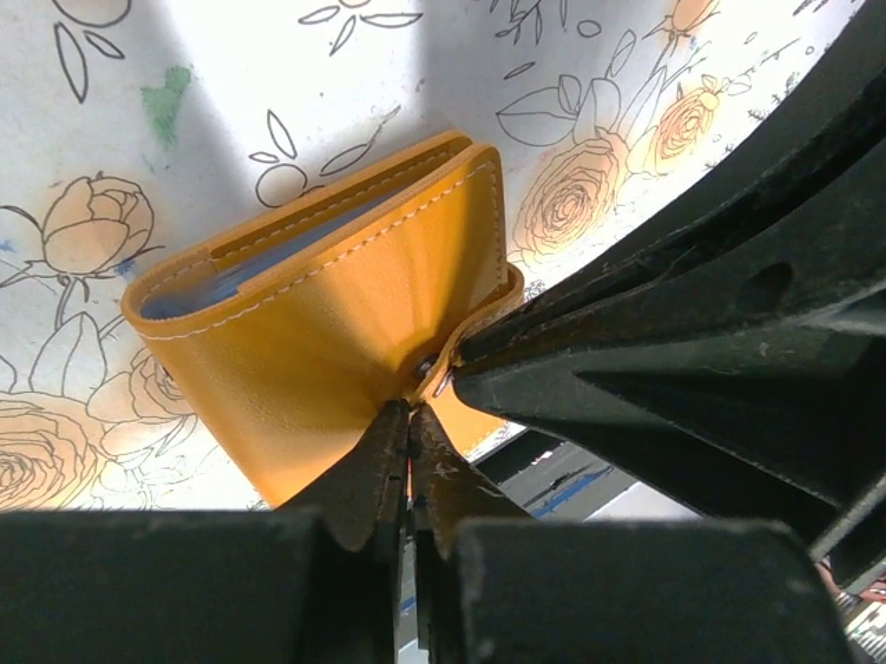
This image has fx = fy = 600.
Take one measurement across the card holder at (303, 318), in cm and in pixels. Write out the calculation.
True span ≈ 7.5 cm
Edges: (196, 409), (512, 266)
Span in pixels = sqrt((512 - 196)^2 + (409 - 266)^2) = 347 px
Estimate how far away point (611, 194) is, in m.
0.170
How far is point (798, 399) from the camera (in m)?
0.097
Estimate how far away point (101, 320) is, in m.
0.107
